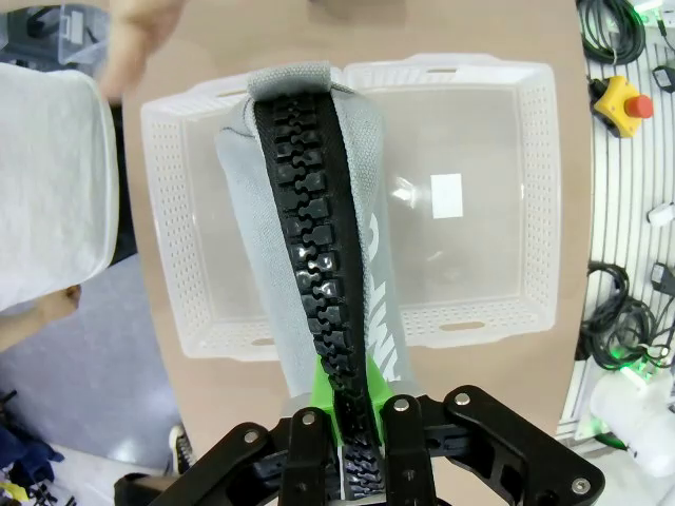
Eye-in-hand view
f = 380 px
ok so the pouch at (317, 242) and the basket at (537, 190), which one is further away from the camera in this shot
The basket.
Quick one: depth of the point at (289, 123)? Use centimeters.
Around 11.4 centimetres.
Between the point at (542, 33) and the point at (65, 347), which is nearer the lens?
The point at (542, 33).
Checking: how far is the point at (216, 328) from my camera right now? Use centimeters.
Around 46.4 centimetres.
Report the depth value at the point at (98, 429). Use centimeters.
Around 171.1 centimetres.
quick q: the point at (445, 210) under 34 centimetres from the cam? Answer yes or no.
No.
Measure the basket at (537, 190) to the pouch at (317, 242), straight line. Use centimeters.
Around 36.5 centimetres.
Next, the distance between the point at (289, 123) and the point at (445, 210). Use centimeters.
Around 34.3 centimetres.
